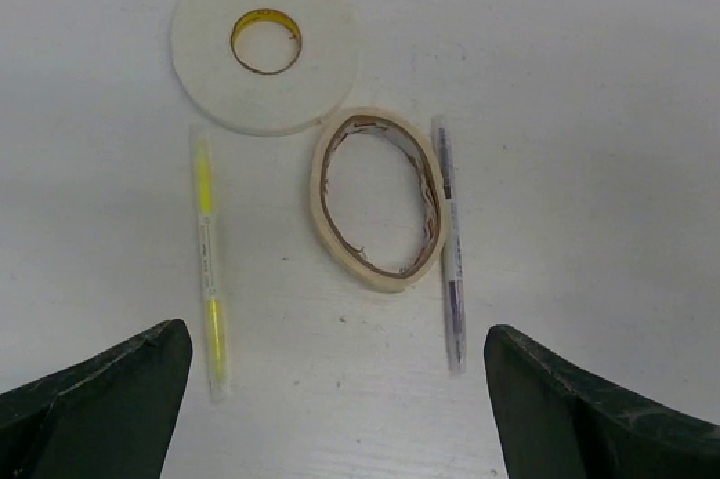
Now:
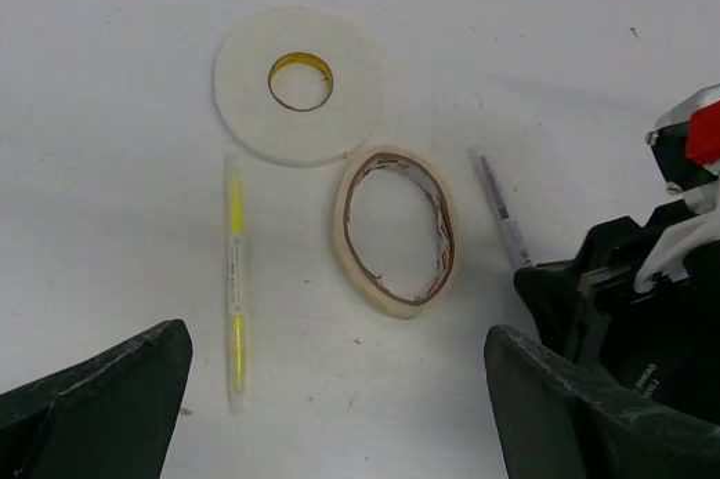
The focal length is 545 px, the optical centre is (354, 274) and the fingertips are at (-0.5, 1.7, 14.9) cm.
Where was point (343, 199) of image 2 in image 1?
[318, 168]
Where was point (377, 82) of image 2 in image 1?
[350, 37]
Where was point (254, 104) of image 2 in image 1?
[217, 69]
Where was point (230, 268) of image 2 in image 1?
[202, 249]
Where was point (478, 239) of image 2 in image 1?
[466, 203]
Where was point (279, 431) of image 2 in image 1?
[266, 417]
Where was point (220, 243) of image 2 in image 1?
[189, 223]
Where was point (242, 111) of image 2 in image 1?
[204, 77]
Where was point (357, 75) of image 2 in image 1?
[327, 31]
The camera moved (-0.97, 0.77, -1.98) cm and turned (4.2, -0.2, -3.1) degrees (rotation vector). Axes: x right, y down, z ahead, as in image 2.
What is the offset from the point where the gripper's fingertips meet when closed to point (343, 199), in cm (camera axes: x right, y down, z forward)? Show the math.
In image 1: (318, 168)
Lens distortion: small
Without the rotation = (318, 168) rotated by (-4.2, 0.2, 3.1) degrees = (325, 207)
Disparity in x = 325 - 343 = -18 px
Pixels from centre = 325 - 354 = -29 px
Depth = (focal length · move right - pixels from centre · move ahead) / disparity = (545 · (-0.97) - (-29) · (-1.98)) / (-18) = (-528.65 - 57.42) / (-18) = -586.07 / (-18) = 32.6 cm
Right of the camera = (x - centre x) · depth / focal length = (343 - 354) · 32.6 / 545 = -0.7 cm
Down from the camera = (y - centre y) · depth / focal length = (199 - 274) · 32.6 / 545 = -4.5 cm
Offset = (right, down, depth) - fingertips = (-0.7, -4.5, 32.6) - (-0.5, 1.7, 14.9) = (-0.2, -6.2, 17.7) cm
Between the fingers? no
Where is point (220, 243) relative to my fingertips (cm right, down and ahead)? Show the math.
In image 1: (189, 223)
Lens distortion: small
Without the rotation = (189, 223) rotated by (-4.2, 0.2, 3.1) degrees = (194, 254)
Disparity in x = 194 - 220 = -26 px
Pixels from centre = 194 - 354 = -160 px
Depth = (focal length · move right - pixels from centre · move ahead) / disparity = (545 · (-0.97) - (-160) · (-1.98)) / (-26) = (-528.65 - 316.8) / (-26) = -845.45 / (-26) = 32.5 cm
Right of the camera = (x - centre x) · depth / focal length = (220 - 354) · 32.5 / 545 = -8.0 cm
Down from the camera = (y - centre y) · depth / focal length = (243 - 274) · 32.5 / 545 = -1.8 cm
Offset = (right, down, depth) - fingertips = (-8.0, -1.8, 32.5) - (-0.5, 1.7, 14.9) = (-7.5, -3.5, 17.6) cm
Between the fingers? no
